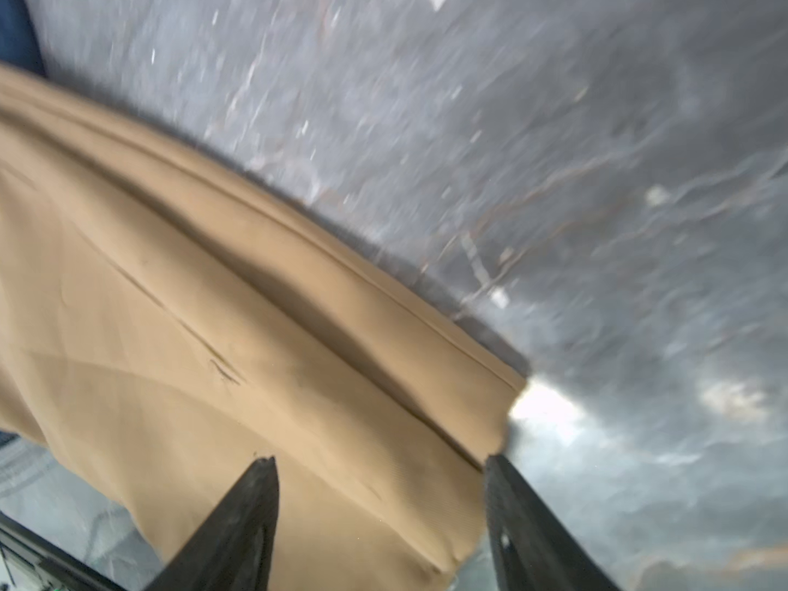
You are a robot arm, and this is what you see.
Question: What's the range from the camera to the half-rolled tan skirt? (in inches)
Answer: 7.6

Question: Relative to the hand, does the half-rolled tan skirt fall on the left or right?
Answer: left

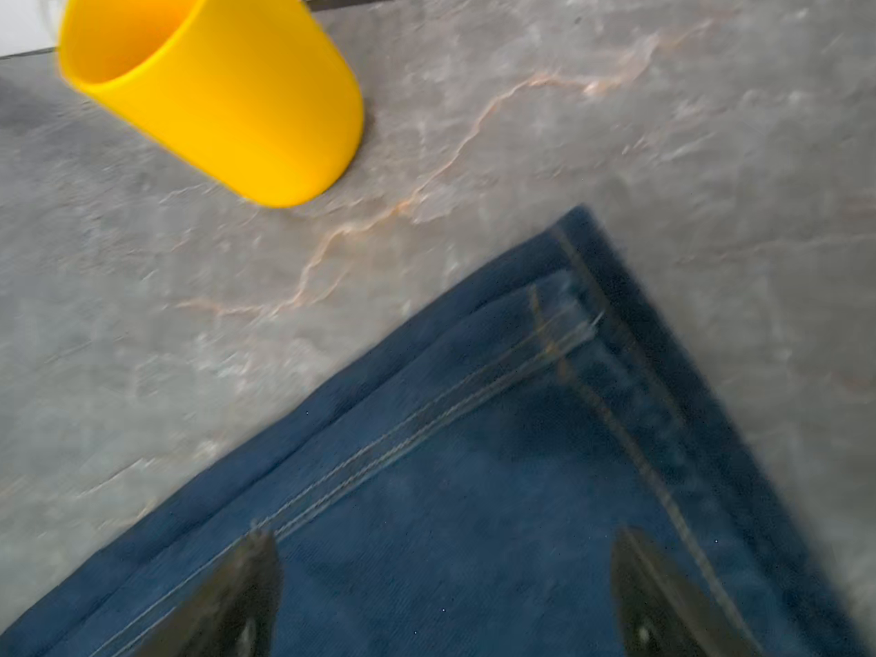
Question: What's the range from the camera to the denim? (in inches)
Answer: 6.7

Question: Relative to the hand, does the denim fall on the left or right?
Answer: right

